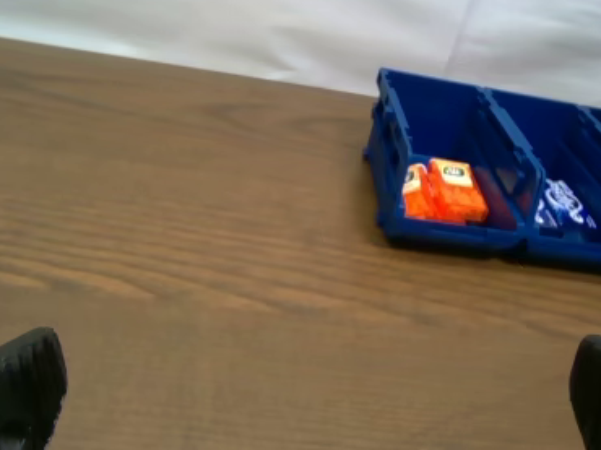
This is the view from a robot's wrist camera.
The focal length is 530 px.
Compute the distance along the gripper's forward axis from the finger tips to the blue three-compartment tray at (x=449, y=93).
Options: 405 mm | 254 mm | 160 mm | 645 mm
405 mm
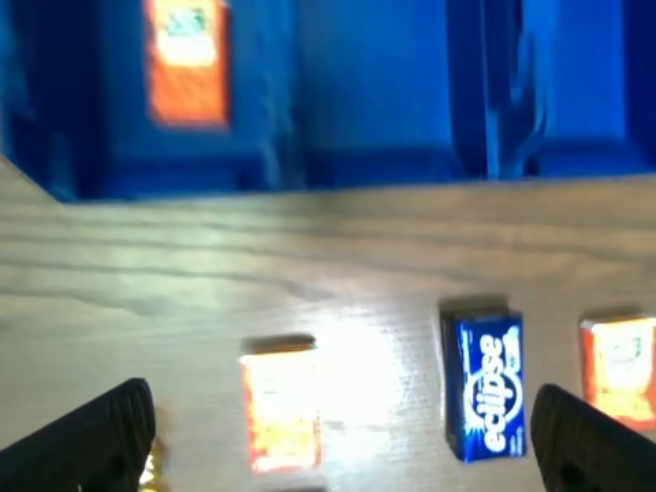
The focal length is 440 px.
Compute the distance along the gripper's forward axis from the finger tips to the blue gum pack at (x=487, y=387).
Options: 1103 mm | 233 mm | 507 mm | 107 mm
107 mm
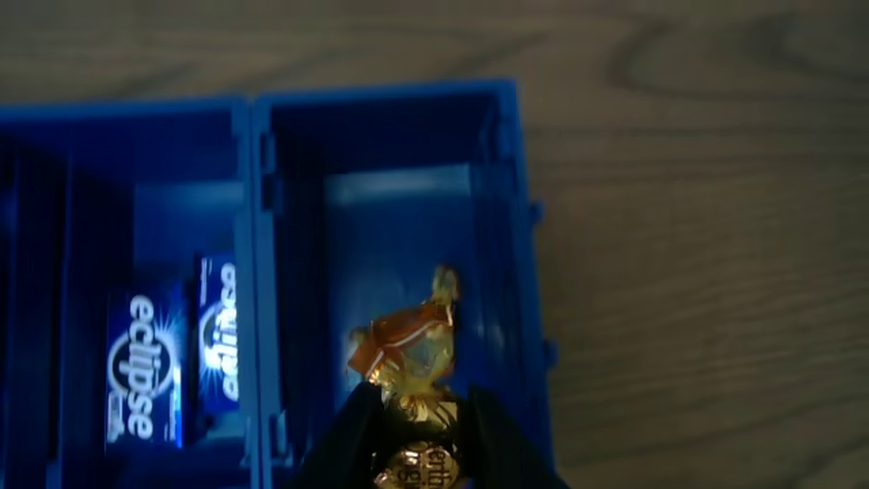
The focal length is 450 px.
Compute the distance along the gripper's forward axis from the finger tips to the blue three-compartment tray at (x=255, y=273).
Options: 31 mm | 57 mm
57 mm
